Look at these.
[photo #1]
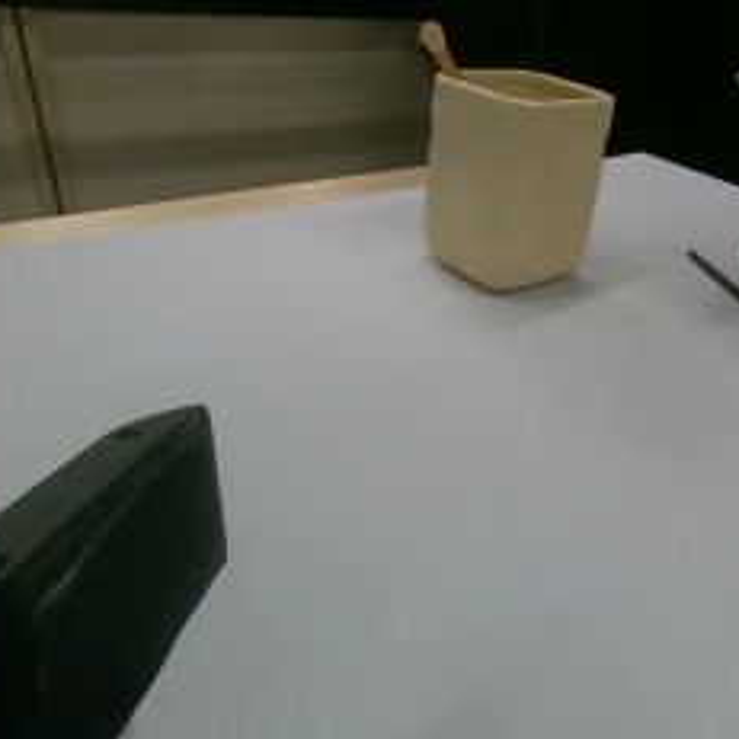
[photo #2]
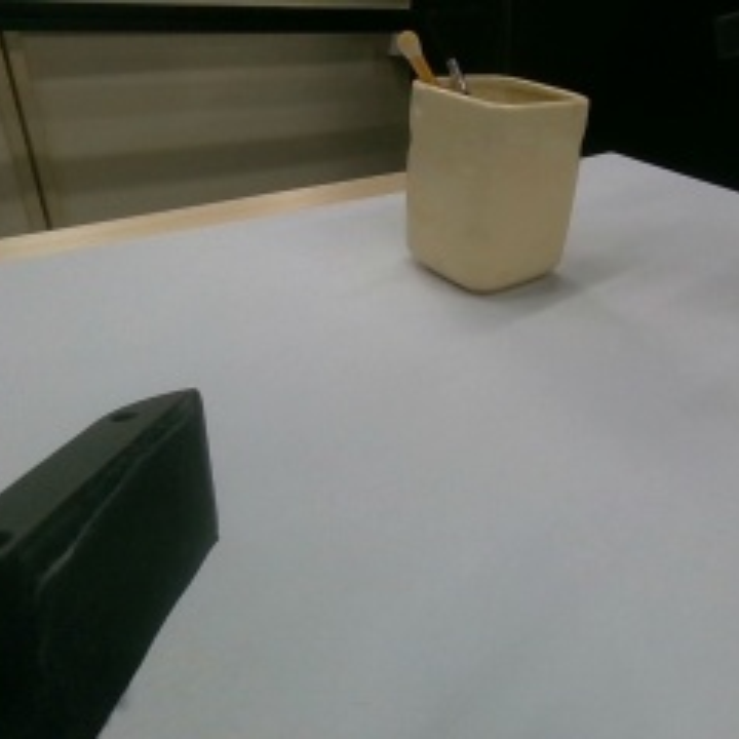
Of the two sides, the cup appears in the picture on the right.
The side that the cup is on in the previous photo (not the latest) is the right.
